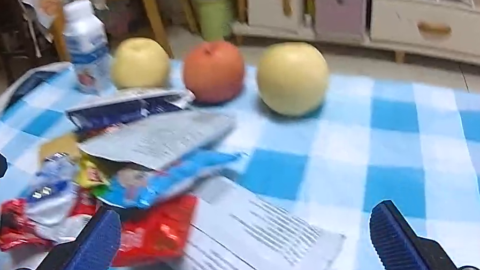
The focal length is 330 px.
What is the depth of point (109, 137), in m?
0.277
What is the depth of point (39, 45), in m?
1.369
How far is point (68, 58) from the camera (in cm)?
141.6
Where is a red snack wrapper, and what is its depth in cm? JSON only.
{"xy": [152, 237], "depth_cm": 19.3}
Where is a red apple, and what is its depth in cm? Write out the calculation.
Position in the image: (215, 68)
Endpoints: (183, 72), (244, 72)
Size in the image = 244 - 183 = 61 px
Real size: about 7.1 cm
Distance from the camera = focal length * real size / size in the image = 330 * 7.1 / 61 = 38.4 cm
